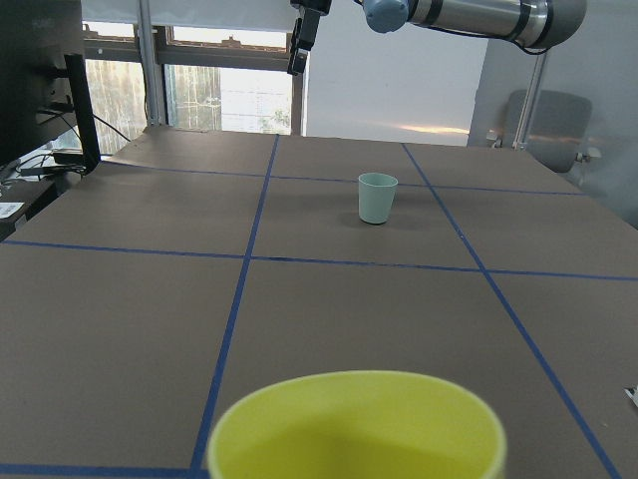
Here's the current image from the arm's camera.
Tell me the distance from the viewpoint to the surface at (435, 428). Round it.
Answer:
Maybe 8 inches.
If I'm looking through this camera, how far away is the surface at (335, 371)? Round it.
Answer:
It's 21 inches away.
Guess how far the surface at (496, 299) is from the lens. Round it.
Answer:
The surface at (496, 299) sits about 28 inches away.
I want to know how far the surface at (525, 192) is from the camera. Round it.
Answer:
Close to 46 inches.
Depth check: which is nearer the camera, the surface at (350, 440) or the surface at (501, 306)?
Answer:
Should be the surface at (350, 440).
